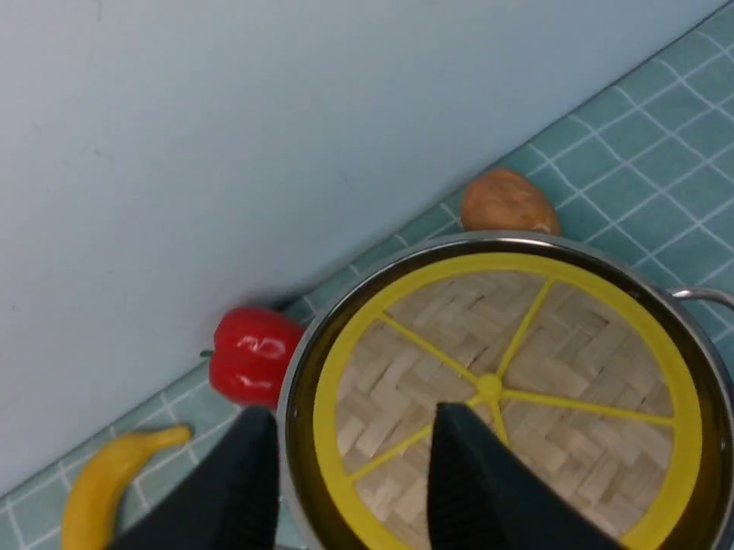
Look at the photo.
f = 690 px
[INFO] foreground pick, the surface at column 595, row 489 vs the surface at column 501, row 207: the surface at column 595, row 489
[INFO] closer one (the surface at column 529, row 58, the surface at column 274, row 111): the surface at column 274, row 111
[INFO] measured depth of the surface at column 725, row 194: 53.0 cm
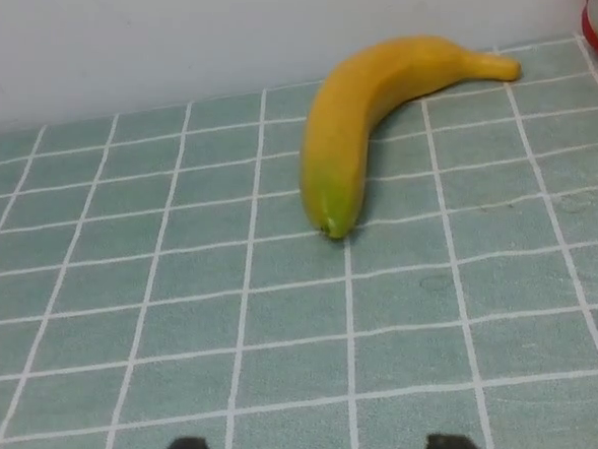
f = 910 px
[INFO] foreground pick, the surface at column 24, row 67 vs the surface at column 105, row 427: the surface at column 105, row 427
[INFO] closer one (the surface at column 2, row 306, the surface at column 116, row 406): the surface at column 116, row 406
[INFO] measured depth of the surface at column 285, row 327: 36.5 cm
